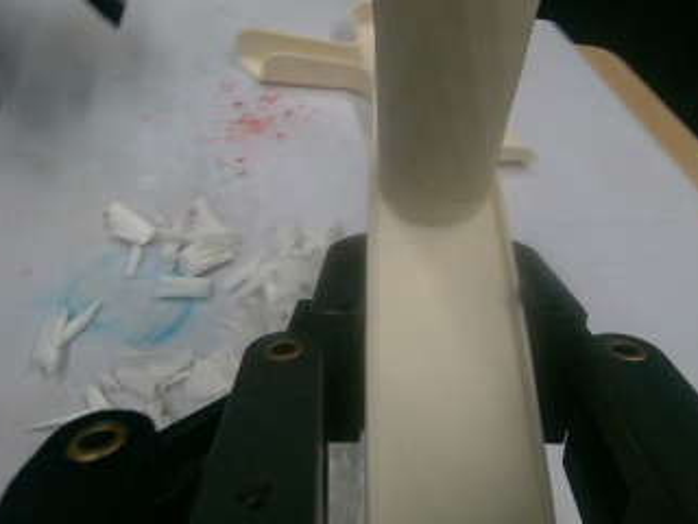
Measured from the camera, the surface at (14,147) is 24.1 centimetres away.
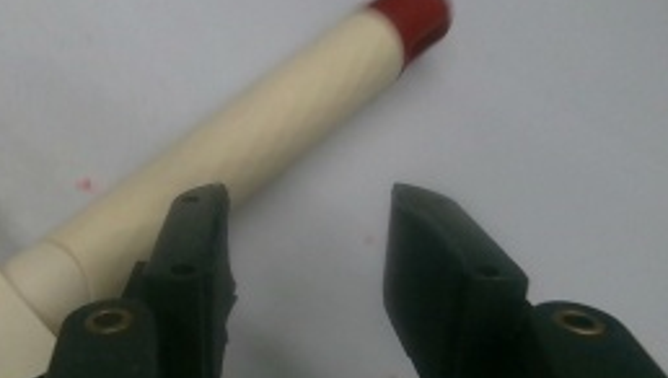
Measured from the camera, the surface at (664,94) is 23.1 centimetres away.
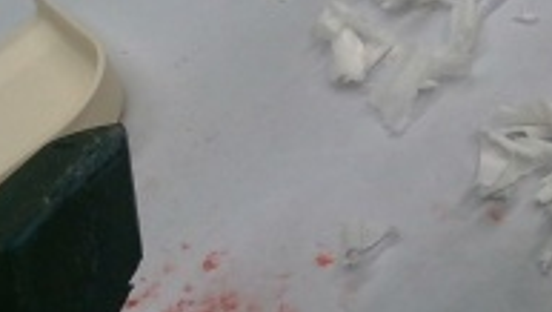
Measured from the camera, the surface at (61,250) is 8.4 centimetres away.
